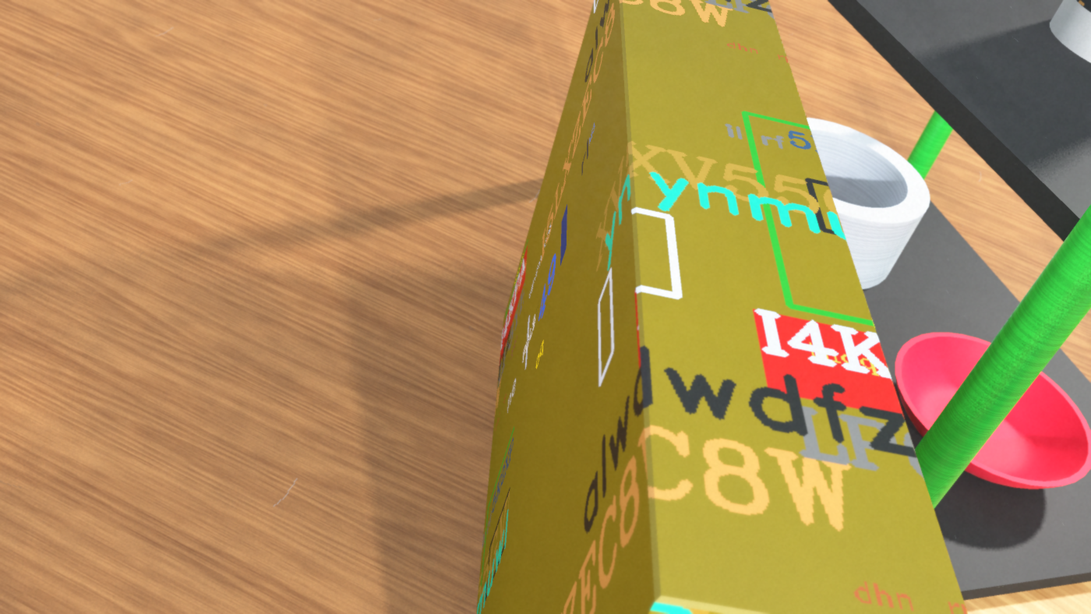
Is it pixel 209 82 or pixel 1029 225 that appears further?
pixel 1029 225

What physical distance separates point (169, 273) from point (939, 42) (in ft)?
1.111

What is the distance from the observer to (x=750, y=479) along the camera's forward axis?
17.9cm

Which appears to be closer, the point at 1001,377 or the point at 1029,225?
the point at 1001,377

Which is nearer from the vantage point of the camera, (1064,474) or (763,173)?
(763,173)

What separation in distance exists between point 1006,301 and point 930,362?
4.63 inches

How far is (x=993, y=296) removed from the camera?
600mm

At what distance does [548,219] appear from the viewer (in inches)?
15.57

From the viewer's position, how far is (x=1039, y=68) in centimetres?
36.8

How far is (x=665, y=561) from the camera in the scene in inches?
6.35

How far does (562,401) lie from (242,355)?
0.211m

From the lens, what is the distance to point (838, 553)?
0.171 metres

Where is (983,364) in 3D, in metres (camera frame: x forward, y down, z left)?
(0.311, 0.017, -0.134)

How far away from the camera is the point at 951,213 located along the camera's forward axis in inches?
26.93

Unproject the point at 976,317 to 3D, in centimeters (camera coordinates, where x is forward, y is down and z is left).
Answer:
(57.9, 0.6, -24.5)

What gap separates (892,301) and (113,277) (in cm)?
40.5

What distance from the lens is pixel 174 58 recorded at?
601 mm

